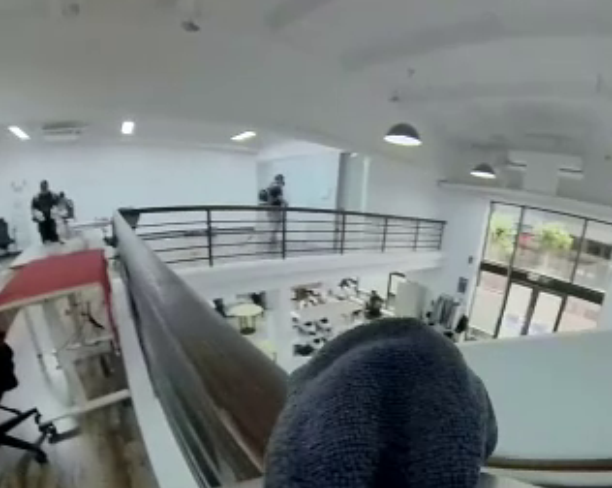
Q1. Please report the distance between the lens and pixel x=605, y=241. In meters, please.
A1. 4.354

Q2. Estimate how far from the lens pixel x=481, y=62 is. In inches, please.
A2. 129.2

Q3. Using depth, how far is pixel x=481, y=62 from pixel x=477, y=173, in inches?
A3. 115.1

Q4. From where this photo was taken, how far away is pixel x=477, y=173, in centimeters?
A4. 567.1

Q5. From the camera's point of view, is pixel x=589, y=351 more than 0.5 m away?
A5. Yes

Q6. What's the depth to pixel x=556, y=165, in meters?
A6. 4.228

